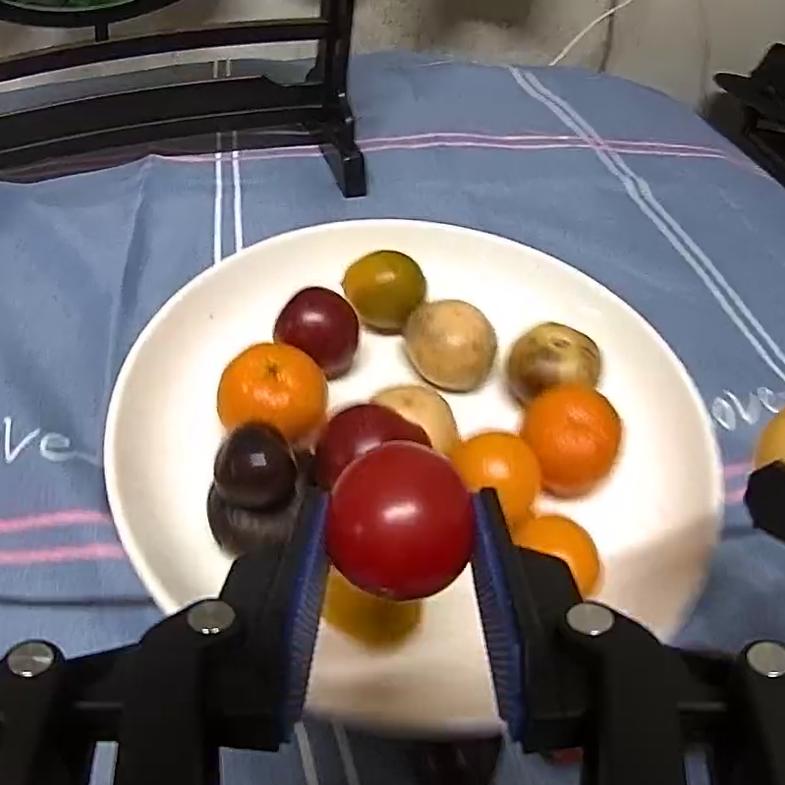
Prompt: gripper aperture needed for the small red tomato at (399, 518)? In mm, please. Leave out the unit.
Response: 27

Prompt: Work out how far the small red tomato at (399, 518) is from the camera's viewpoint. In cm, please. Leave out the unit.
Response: 10.6

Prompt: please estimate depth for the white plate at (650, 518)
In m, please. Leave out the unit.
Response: 0.233

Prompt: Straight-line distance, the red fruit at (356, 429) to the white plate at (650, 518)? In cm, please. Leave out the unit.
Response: 13.4

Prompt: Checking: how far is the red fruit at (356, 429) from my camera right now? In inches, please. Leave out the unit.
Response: 7.7

